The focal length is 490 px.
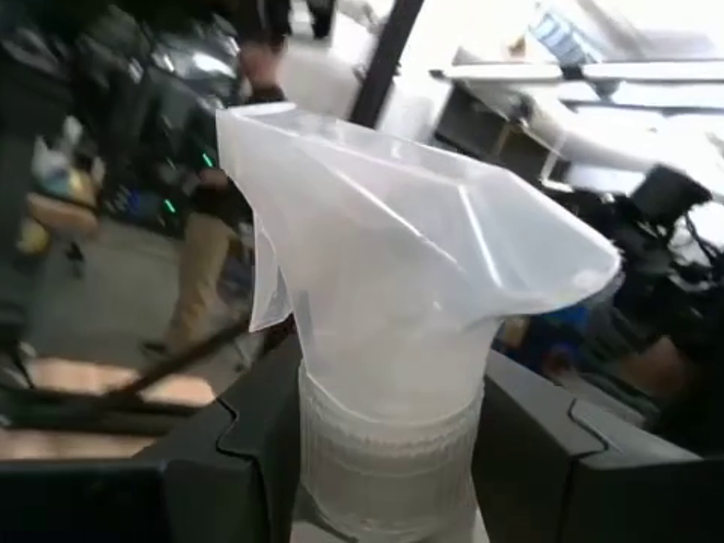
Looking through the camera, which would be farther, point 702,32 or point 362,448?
point 702,32

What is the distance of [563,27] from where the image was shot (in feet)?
10.193

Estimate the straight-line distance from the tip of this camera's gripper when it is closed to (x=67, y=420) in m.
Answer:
0.639

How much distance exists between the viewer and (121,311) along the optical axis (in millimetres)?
3062

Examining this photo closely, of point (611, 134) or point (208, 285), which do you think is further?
point (611, 134)

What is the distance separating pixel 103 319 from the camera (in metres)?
2.863

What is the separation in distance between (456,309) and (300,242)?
0.089 feet

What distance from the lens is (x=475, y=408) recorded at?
3.23 inches

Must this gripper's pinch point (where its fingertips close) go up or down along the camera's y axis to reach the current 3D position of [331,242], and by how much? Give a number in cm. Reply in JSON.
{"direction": "up", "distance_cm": 2.5}

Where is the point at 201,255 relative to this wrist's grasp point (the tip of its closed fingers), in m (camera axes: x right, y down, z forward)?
(-0.762, -0.094, 2.156)

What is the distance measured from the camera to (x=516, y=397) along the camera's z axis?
76 millimetres

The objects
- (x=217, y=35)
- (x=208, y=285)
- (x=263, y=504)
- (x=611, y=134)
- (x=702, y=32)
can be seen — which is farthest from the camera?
(x=611, y=134)

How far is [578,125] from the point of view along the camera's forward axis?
4.381m

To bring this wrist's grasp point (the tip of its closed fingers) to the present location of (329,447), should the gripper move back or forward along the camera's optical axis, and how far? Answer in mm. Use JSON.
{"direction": "back", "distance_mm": 28}

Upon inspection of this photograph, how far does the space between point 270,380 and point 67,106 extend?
588 millimetres

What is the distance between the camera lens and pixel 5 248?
20.09 inches

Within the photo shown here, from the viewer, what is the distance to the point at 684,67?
7.306ft

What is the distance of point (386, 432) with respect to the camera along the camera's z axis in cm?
7.9

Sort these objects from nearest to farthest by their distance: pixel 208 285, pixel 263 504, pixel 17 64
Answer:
pixel 263 504
pixel 17 64
pixel 208 285

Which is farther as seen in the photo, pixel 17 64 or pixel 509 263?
pixel 17 64

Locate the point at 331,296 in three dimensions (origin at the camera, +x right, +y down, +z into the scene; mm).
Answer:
(-5, 4, 79)

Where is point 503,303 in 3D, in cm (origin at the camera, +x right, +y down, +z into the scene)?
(2.0, 0.5, 7.0)

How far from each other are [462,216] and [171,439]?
0.164ft

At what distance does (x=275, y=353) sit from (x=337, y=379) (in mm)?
18

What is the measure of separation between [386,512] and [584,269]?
52mm

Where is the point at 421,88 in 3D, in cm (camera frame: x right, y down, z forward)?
(47.9, -148.9, 400.9)
